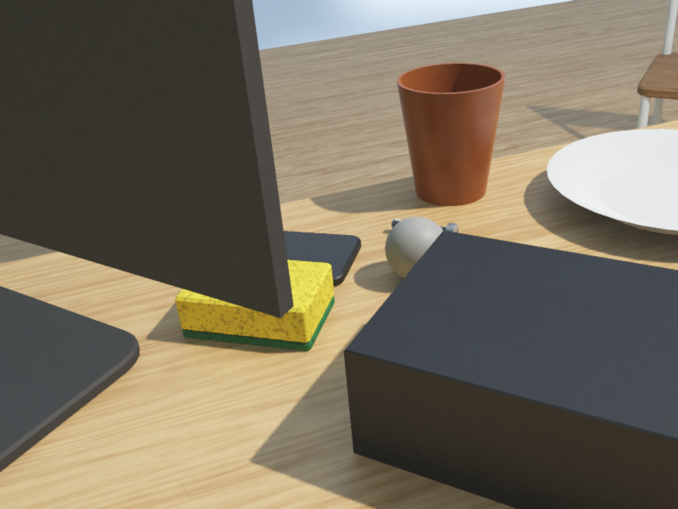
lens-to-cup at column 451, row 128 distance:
0.570 m
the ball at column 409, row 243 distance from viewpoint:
0.488 m
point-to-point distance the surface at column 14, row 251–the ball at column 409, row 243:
2.377 m
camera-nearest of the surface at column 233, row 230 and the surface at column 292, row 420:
the surface at column 233, row 230
